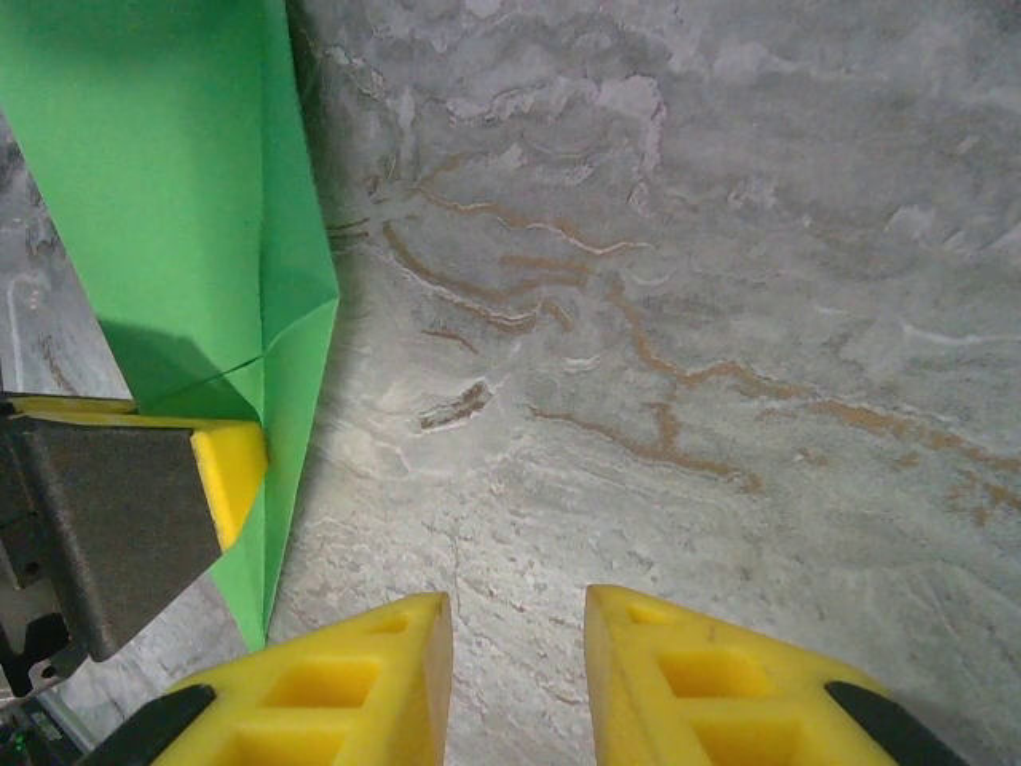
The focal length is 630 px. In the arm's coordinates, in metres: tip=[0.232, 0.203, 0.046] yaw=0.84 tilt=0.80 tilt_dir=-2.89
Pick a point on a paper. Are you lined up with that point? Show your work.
Paper: pixel (153, 112)
Going straight down, the gripper lands at: (629, 565)
Offset right in the image ≈ -0.114 m
Offset up in the image ≈ 0.106 m
Image right, in the arm's axes = (cos(yaw), sin(yaw)) = (cos(0.84), sin(0.84)) = (0.667, 0.745)
Image up, in the arm's axes = (-sin(yaw), cos(yaw)) = (-0.745, 0.667)
Move = offset right × image right + offset up × image up = -0.114 × (0.667, 0.745) + 0.106 × (-0.745, 0.667) = (-0.155, -0.014) m
New position = tip + move = (0.232, 0.203) + (-0.155, -0.014) = (0.077, 0.189) m
Distance to move = √((-0.155)² + (-0.014)²) = 0.156 m
Lined up (within 0.02 m)? 0.156 ≥ 0.02, so no
